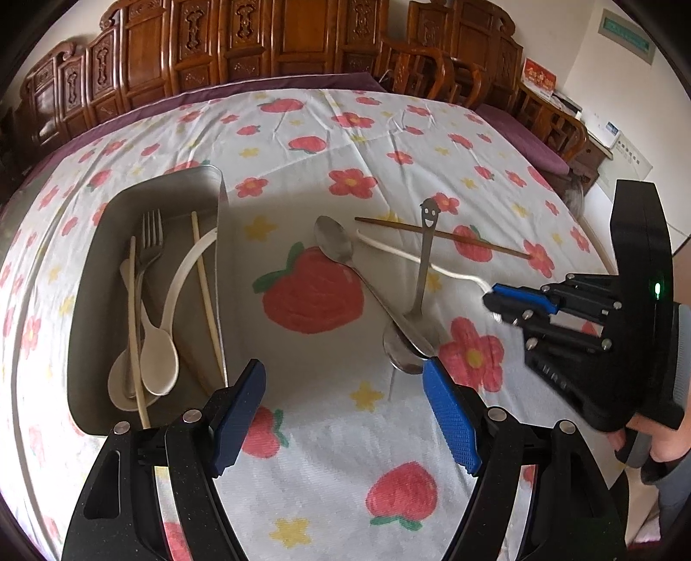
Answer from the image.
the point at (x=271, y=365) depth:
172 mm
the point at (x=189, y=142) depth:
302 mm
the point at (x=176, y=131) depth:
321 mm
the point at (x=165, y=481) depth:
116 mm
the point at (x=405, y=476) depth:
143 mm
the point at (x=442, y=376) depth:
100 mm
